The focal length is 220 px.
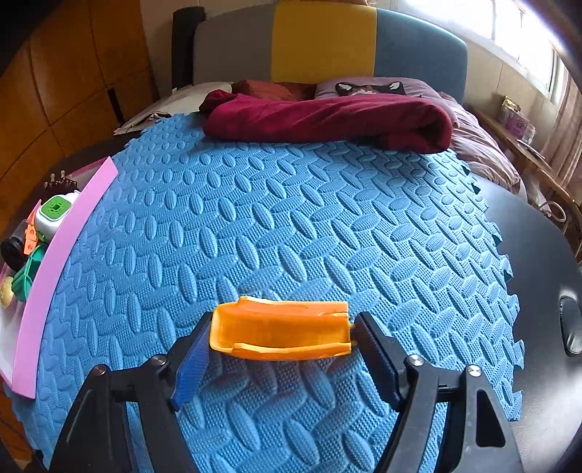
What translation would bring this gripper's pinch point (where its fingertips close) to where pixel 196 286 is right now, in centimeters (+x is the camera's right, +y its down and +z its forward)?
(-6.0, -1.6, 0.7)

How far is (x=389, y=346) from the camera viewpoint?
0.082m

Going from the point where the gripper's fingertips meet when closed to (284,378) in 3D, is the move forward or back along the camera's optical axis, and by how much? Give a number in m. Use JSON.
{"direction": "back", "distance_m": 0.024}

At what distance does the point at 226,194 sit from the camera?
18.6 centimetres

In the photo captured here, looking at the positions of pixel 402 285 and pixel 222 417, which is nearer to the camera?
pixel 222 417

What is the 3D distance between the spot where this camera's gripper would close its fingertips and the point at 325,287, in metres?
0.028

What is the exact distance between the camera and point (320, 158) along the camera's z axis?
0.218 m

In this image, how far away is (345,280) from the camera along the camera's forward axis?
0.449 ft

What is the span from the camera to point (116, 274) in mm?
140

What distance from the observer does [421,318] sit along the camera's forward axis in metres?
0.120

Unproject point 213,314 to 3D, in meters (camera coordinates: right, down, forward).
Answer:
(-0.036, 0.030, 0.105)

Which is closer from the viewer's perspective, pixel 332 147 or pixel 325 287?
pixel 325 287

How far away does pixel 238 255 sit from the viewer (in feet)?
0.492

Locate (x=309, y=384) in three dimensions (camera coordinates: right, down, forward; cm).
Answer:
(1.2, 6.8, 10.2)

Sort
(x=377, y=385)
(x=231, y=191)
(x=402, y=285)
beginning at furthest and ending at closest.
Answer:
(x=231, y=191), (x=402, y=285), (x=377, y=385)

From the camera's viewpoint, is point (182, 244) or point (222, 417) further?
point (182, 244)

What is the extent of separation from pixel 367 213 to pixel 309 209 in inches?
1.89

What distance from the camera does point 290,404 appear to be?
0.315 feet

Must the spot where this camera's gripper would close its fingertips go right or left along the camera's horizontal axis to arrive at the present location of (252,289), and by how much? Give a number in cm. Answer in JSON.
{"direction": "left", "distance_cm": 2.2}

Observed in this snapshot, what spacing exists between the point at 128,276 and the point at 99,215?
118mm

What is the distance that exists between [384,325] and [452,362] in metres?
0.058

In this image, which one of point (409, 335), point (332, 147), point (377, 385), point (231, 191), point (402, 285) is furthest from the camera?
point (332, 147)

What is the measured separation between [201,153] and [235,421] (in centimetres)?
26.2

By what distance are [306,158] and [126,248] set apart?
0.193 meters

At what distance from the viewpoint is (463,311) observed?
11.9 cm

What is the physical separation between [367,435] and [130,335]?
0.155 m

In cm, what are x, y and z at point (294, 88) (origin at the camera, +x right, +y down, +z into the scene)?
(2.7, -56.4, 60.7)
